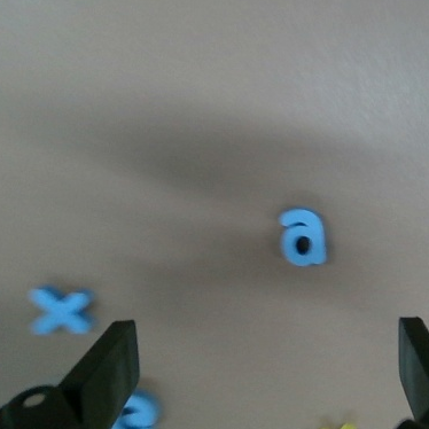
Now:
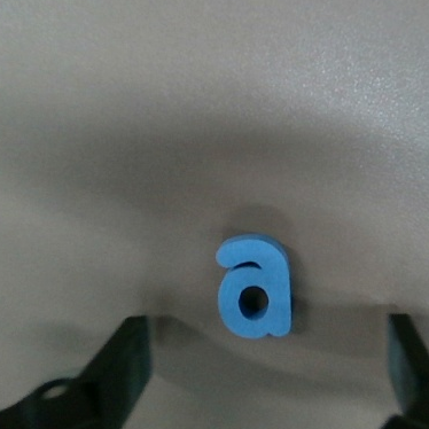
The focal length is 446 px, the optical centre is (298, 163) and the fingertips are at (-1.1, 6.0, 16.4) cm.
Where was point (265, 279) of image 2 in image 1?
[310, 233]
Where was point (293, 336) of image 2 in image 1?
[327, 264]
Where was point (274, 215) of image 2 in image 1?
[312, 195]
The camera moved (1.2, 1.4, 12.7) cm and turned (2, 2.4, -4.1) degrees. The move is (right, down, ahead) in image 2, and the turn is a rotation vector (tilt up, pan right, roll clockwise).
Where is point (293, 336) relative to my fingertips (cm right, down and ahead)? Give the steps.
Same point in image 1: (327, 264)
Lens distortion: small
With the camera's turn undone = (327, 264) rotated by (-2, -2.4, 4.1) degrees = (301, 281)
Disparity in y = 281 - 336 = -55 px
Pixels from centre = 281 - 163 = 118 px
Depth = (focal length × move down - pixels from centre × move ahead) / disparity = (446 × 1.4 - 118 × 12.7) / (-55) = (624.4 - 1498.6) / (-55) = -874.2 / (-55) = 15.9 cm
Right of the camera = (x - centre x) × depth / focal length = (293 - 298) × 15.9 / 446 = -0.2 cm
Down from the camera = (y - centre y) × depth / focal length = (336 - 163) × 15.9 / 446 = 6.2 cm
From the fingertips = (right, down, depth) - fingertips = (-0.2, 6.2, 15.9) - (-1.1, 6.0, 16.4) = (0.9, 0.2, -0.5) cm
Would closing now pinch that exact spot? yes
